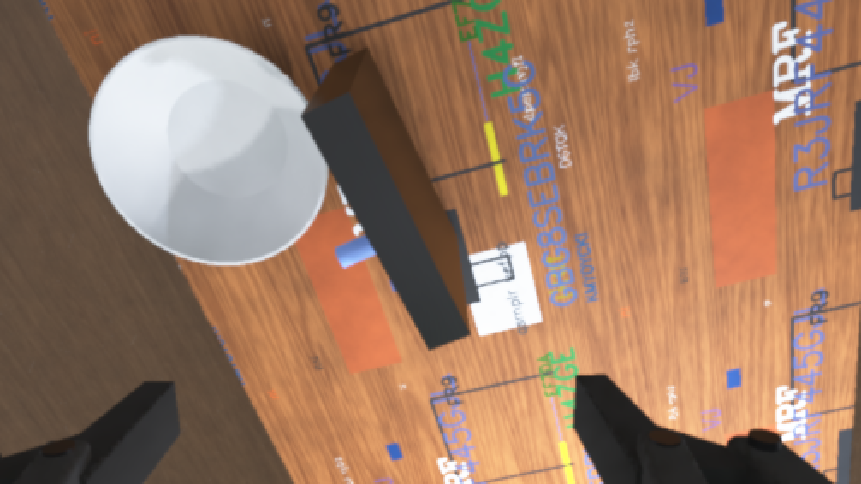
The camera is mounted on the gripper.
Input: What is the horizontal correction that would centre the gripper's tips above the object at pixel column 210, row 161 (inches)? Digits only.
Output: 6.0
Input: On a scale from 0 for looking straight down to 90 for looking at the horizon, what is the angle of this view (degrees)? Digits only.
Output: 25
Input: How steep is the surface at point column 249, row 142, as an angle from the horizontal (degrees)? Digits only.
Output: 0
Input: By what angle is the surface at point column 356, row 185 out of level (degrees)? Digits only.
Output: 0
